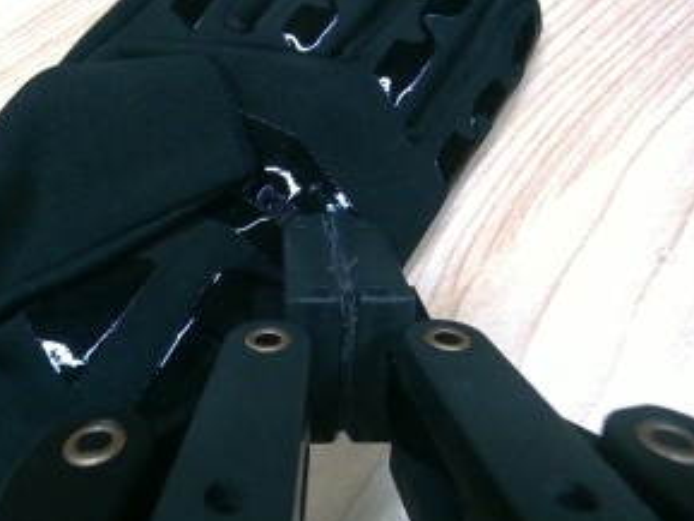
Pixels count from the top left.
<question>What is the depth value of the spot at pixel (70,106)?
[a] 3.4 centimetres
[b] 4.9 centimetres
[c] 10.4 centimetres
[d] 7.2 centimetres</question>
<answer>c</answer>
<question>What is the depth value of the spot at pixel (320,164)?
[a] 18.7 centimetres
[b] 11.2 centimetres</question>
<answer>b</answer>
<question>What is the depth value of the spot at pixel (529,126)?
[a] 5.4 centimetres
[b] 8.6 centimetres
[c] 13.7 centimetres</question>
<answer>c</answer>
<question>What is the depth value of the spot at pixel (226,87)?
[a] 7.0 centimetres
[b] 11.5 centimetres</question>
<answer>b</answer>
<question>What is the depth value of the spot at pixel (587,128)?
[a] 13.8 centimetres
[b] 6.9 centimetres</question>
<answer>a</answer>
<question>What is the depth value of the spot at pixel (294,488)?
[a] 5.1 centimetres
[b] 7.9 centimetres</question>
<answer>a</answer>
